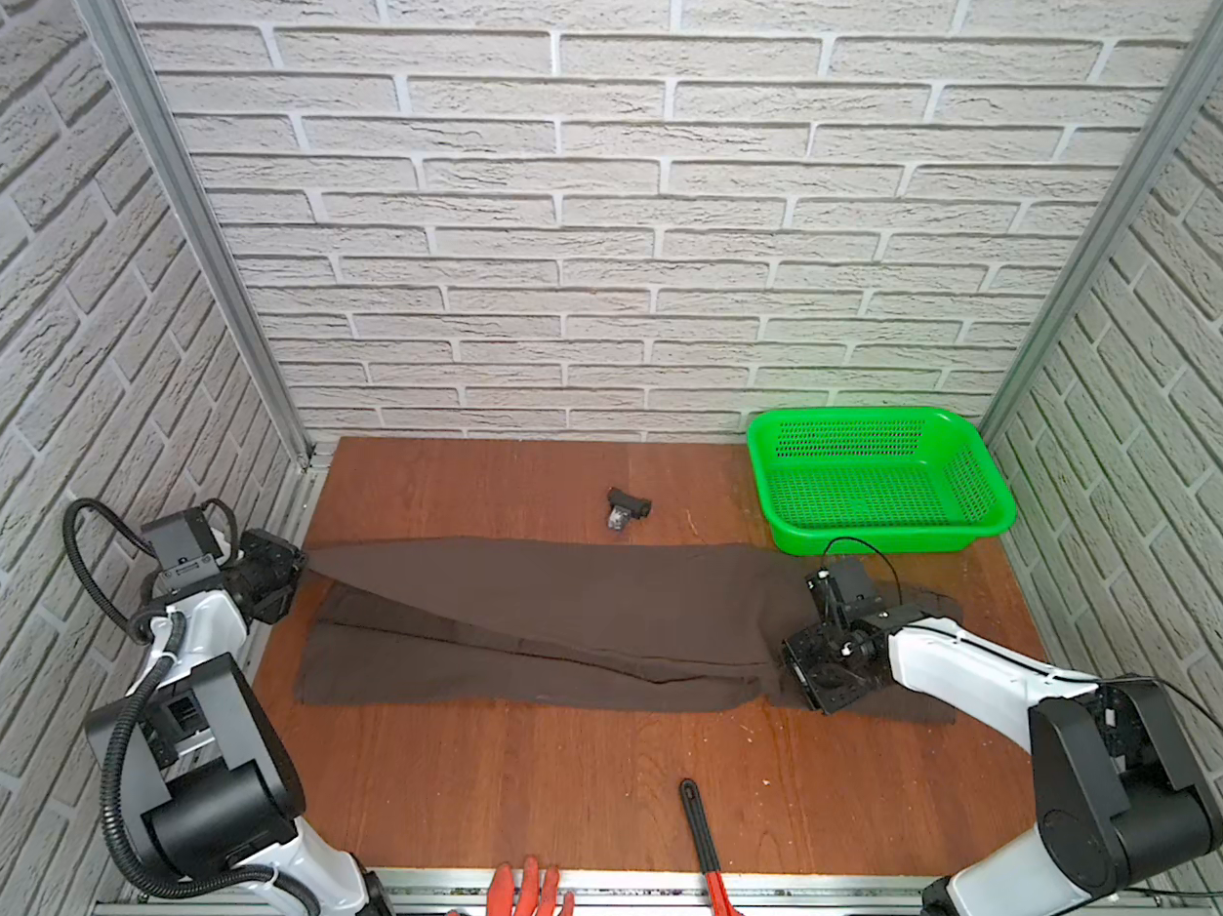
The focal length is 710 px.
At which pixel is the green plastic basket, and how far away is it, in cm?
(910, 479), 121.9 cm
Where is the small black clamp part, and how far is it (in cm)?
(622, 507), 113.7 cm
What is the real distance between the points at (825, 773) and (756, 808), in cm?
10.2
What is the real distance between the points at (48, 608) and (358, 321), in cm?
58.1
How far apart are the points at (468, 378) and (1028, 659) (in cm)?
90.2
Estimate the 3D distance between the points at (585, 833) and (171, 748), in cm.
48.9
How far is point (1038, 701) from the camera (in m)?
0.508
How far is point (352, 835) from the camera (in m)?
0.830
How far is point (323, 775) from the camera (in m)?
0.876
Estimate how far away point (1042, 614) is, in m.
1.103
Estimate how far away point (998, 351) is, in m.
1.139
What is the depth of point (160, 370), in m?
0.879
